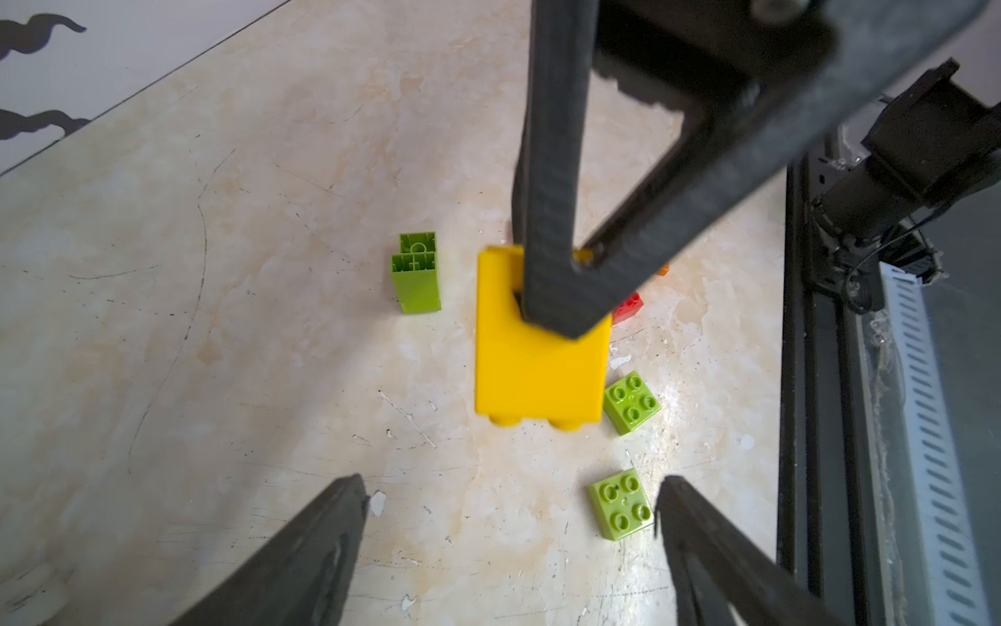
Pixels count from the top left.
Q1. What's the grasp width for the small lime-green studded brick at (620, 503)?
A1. ~3.5 cm

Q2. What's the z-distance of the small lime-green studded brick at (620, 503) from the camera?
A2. ~22.6 cm

